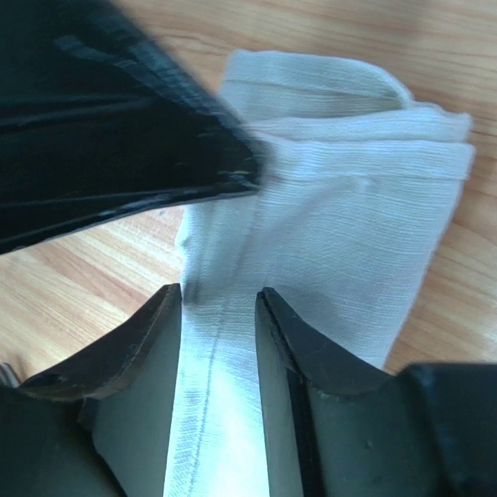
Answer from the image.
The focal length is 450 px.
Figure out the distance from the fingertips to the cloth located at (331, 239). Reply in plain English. About 0.043 meters.
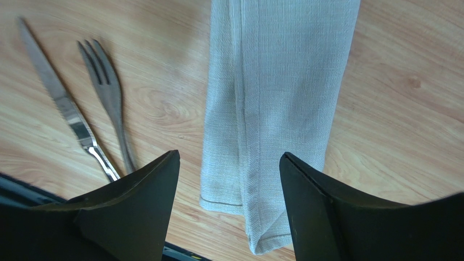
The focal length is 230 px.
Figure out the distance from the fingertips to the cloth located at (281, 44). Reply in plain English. About 0.076 meters.
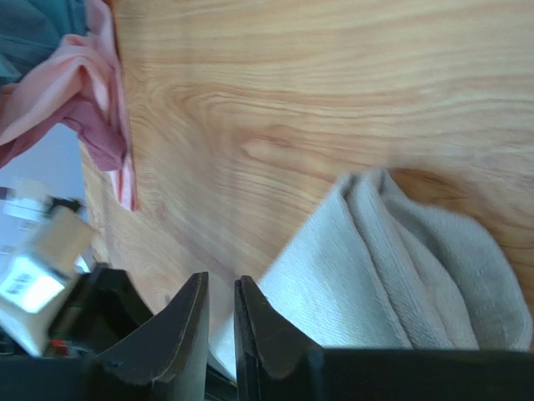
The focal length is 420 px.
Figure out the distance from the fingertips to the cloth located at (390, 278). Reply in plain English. About 0.057 meters.
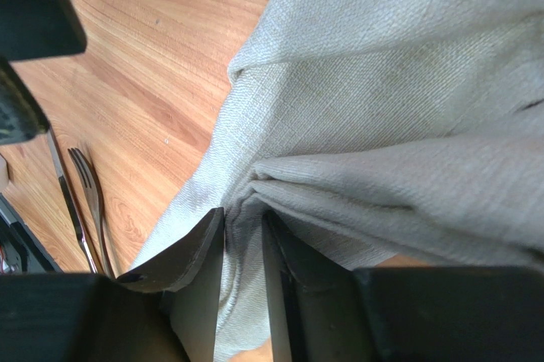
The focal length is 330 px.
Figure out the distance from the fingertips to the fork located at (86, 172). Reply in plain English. About 0.169 meters.
